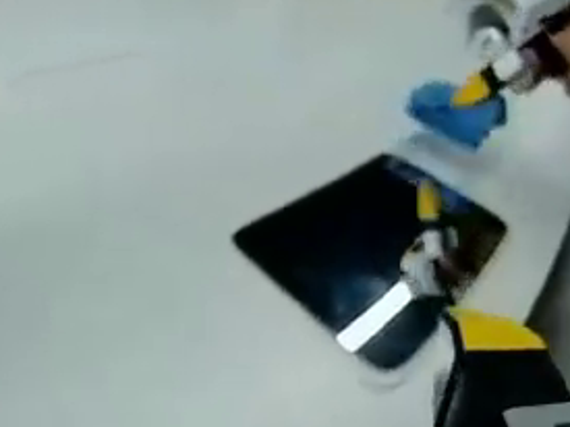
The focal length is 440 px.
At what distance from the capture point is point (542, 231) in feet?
1.383

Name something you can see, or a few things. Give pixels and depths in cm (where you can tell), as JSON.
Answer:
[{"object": "dark rectangular mirror", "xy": [369, 239]}, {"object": "white round table", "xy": [48, 177], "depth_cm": 34.6}]

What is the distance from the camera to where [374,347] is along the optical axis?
282 mm

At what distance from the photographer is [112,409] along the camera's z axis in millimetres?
216

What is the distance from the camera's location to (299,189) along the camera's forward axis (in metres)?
0.404

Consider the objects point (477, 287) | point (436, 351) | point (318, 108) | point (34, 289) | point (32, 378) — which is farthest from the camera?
point (318, 108)

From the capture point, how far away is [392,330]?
295 millimetres

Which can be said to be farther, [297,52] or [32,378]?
[297,52]

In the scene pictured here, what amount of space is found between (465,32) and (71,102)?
42.08 inches

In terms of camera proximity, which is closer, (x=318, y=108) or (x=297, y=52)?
(x=318, y=108)

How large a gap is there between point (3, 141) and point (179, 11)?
1.834 ft

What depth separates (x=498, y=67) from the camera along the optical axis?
405 mm

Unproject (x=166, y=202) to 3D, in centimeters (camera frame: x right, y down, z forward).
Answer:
(-9.7, -0.9, 35.6)

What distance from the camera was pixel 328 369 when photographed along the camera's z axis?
26.8cm

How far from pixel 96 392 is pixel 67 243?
0.126 metres

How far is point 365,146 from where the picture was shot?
0.489 meters

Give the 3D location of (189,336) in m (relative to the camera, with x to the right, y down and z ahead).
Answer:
(-0.056, 0.079, 0.265)

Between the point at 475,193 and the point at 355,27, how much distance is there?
0.585 m
